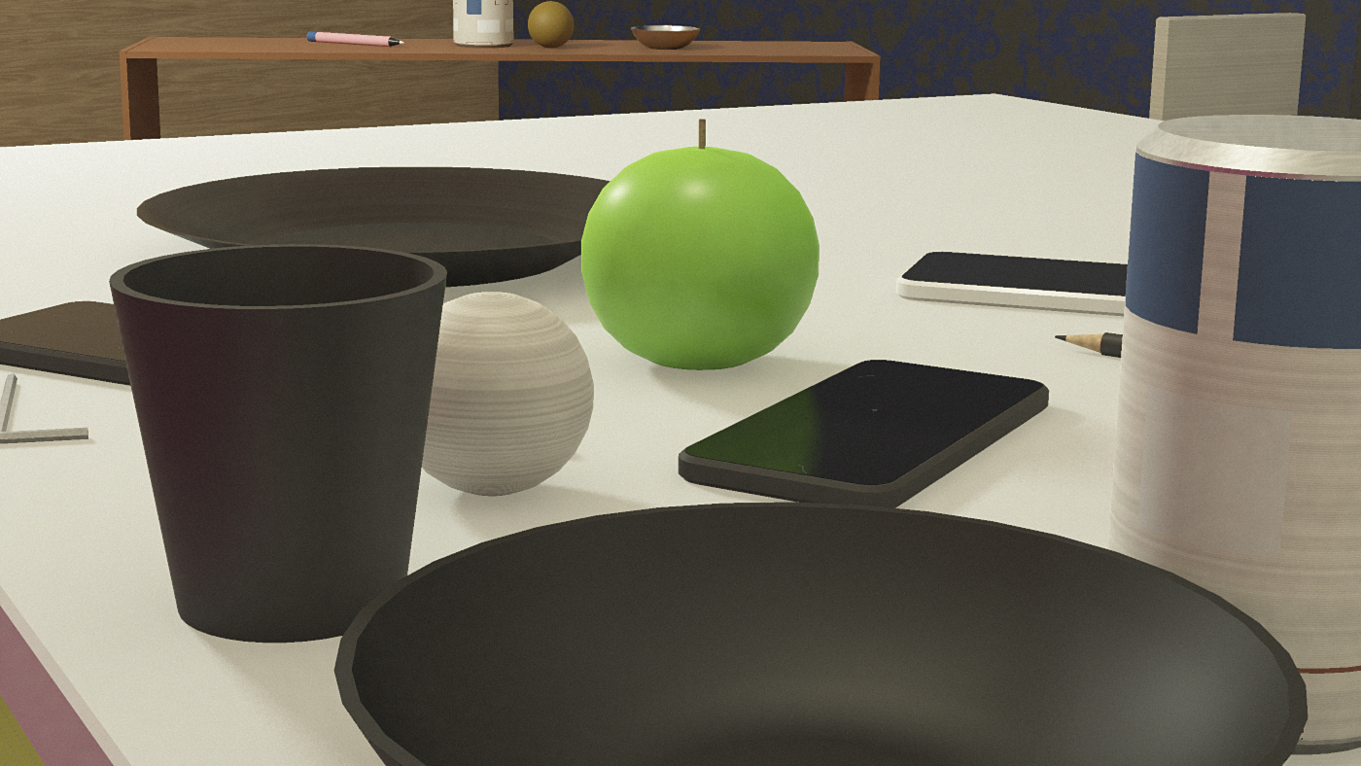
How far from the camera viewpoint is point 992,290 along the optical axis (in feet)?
2.71

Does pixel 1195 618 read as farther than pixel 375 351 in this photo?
No

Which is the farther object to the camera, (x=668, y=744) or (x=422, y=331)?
(x=422, y=331)

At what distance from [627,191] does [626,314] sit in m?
0.04

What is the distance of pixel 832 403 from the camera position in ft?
2.11

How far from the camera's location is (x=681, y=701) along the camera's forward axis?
1.360 feet

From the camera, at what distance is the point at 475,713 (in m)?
0.39

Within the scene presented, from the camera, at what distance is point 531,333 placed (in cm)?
54.8

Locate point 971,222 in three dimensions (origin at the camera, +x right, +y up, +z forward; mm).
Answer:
(147, 81, 1025)

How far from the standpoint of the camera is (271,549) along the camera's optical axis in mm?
453

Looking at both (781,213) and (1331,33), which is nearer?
(781,213)

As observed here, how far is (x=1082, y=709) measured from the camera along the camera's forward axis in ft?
1.30

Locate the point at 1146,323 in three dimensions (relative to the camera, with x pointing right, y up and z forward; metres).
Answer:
(0.093, 0.012, 0.408)

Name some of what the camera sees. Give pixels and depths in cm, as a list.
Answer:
- cup (282, 426): 44.2 cm
- plate (395, 215): 98.3 cm

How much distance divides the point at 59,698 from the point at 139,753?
4.6 centimetres

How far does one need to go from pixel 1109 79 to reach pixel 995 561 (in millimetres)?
3876

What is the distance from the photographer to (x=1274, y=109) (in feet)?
12.74

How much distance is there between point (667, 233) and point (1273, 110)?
135.25 inches
